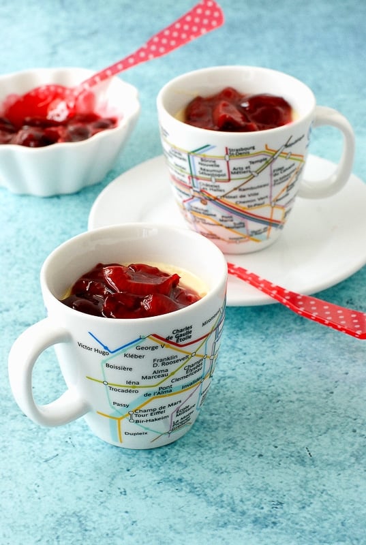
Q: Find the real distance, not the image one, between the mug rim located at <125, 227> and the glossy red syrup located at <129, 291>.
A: Approximately 0.040 m
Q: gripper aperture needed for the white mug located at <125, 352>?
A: Approximately 0.063 m
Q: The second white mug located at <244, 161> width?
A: Approximately 0.075 m
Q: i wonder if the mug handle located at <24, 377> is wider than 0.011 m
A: Yes
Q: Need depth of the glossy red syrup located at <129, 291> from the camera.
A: Approximately 0.397 m
